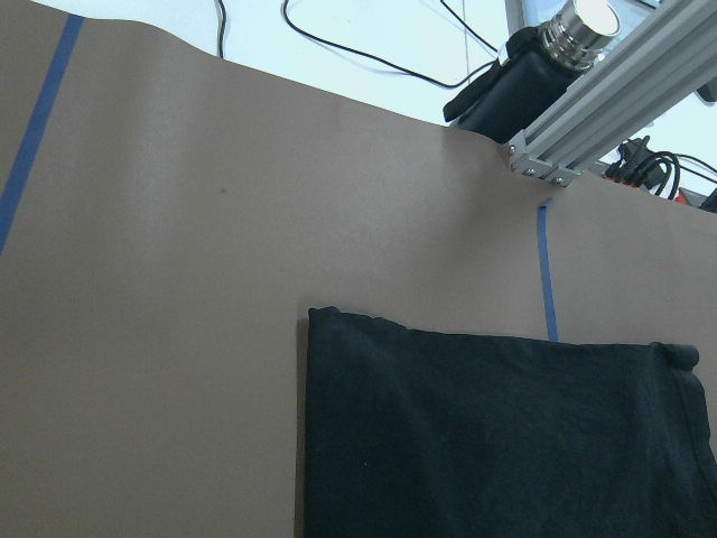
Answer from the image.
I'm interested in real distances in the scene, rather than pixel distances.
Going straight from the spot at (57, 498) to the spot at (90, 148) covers 8.3 inches.
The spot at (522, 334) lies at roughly 16.6 inches from the camera.
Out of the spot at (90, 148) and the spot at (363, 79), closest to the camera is the spot at (90, 148).
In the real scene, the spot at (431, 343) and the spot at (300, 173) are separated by 6.3 inches, point to point.
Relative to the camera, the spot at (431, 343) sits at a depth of 15.0 inches.
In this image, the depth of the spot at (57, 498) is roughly 10.5 inches.
